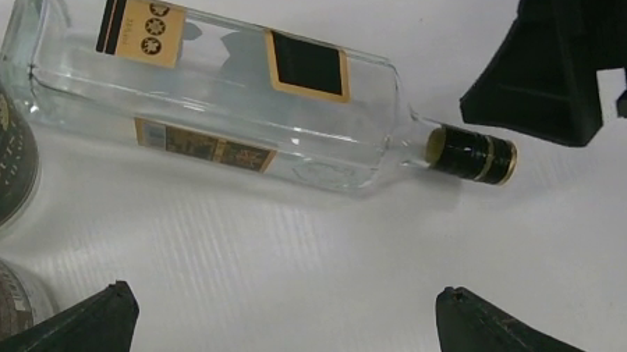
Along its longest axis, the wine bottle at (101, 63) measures eleven inches.
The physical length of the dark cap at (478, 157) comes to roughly two inches.
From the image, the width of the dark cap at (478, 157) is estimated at one inch.
